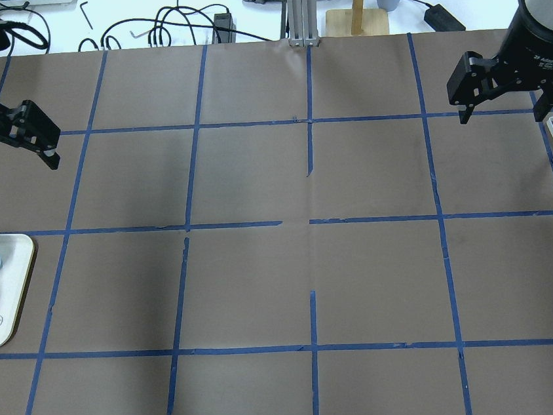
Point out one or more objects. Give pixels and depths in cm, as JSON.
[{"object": "black power adapter", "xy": [436, 16], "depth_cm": 116.0}, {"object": "aluminium frame post", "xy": [303, 27], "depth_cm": 101.8}, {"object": "wooden mug tree stand", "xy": [357, 21], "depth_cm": 114.9}, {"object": "cream plastic tray", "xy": [0, 295], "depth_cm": 85.6}, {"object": "blue cup on desk", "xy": [388, 2], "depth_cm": 117.9}]
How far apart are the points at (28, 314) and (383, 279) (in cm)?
65.1
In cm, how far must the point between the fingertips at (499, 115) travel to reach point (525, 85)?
7.4
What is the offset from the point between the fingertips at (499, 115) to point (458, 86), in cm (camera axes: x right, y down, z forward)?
-7.5, -1.4, -7.0
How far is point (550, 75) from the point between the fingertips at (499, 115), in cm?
12.7
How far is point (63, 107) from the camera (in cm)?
103.8
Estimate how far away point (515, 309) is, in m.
0.796
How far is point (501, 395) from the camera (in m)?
0.740
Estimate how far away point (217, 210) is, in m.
0.905
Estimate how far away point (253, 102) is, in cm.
100.7
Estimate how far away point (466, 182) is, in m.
0.902
